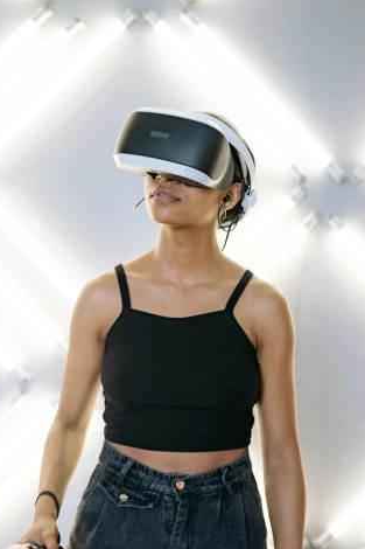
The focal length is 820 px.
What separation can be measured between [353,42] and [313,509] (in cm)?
120

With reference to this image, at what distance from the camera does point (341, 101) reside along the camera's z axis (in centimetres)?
212

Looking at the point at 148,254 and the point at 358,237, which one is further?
the point at 358,237

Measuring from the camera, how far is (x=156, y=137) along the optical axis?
1430mm

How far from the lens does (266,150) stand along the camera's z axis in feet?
6.86

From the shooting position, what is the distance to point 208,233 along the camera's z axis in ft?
5.11

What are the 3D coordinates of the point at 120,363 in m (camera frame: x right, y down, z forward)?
(-0.11, 0.16, 1.47)

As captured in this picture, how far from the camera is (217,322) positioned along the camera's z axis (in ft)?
4.88

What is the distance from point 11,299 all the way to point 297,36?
0.99 meters

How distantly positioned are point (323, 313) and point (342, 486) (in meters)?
0.45

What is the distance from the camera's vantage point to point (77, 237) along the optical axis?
209 cm

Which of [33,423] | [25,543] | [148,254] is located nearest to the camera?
[25,543]

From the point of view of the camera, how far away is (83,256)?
6.86 feet

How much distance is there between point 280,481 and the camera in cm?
154

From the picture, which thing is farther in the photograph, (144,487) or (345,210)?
(345,210)

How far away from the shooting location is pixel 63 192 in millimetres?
2090

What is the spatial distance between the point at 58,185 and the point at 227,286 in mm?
726

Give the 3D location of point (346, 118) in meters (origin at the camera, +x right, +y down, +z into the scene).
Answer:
(0.42, -0.39, 2.11)

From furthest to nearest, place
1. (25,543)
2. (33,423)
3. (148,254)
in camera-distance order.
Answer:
(33,423) > (148,254) > (25,543)

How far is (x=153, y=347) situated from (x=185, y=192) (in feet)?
0.92

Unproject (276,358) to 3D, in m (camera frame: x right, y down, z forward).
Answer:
(0.17, 0.15, 1.52)

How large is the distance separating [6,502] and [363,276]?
42.8 inches

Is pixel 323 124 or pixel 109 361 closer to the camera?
pixel 109 361
